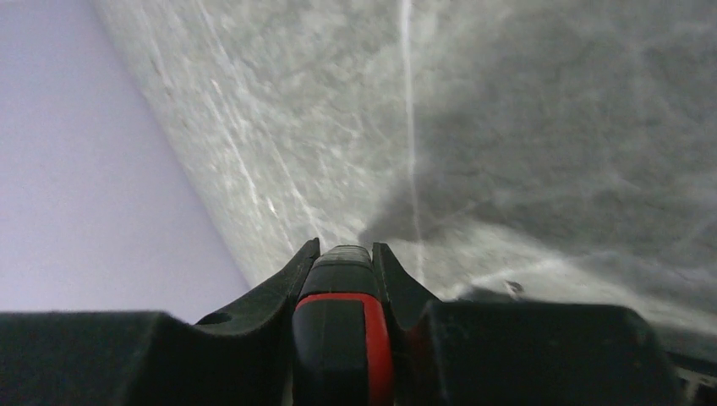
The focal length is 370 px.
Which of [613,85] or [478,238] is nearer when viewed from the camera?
[613,85]

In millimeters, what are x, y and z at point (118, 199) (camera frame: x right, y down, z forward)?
(-492, -4, 727)

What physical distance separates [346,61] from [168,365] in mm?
139

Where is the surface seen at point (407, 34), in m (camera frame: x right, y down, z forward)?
(0.014, -0.055, 0.119)

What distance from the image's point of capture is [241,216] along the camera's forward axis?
51.7 centimetres

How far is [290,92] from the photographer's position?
20.5cm

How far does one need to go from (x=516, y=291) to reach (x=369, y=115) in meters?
0.09

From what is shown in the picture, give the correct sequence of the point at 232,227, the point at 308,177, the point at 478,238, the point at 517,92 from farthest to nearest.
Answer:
the point at 232,227 → the point at 308,177 → the point at 478,238 → the point at 517,92

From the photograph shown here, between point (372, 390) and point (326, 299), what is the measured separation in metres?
0.02

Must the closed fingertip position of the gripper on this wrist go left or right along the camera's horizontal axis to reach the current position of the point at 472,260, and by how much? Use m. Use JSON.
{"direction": "right", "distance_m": 0.051}

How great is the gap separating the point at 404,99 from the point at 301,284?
79 mm

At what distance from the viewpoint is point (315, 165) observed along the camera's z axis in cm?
22.9

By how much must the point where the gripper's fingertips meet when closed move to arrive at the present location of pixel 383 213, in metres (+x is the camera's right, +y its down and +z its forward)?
(0.015, -0.012, 0.044)

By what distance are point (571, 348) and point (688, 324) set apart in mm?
95

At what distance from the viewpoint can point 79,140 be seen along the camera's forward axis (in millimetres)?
671

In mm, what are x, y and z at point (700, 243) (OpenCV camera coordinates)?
(77, 10, 84)

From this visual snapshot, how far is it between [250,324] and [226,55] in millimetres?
237

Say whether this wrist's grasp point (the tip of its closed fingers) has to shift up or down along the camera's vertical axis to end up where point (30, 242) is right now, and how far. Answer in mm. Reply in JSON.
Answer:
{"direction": "down", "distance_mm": 56}

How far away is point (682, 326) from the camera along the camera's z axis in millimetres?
96

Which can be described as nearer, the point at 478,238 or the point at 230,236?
the point at 478,238

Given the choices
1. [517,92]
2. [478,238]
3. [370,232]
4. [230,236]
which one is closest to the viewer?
[517,92]

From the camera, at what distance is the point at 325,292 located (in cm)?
8.5

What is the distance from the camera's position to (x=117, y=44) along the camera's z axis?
616mm

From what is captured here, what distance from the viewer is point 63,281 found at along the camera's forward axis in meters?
0.70

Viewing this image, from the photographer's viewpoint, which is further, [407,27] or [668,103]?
[407,27]

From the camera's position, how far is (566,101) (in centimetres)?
9.1

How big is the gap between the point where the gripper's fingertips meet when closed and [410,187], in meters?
0.04
